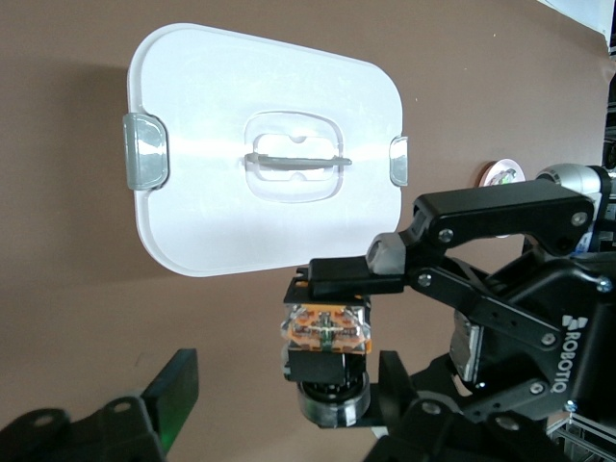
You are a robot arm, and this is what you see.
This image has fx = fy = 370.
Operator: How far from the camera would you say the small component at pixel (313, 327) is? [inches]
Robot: ~5.9 inches
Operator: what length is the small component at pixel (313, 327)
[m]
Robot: ~0.036 metres
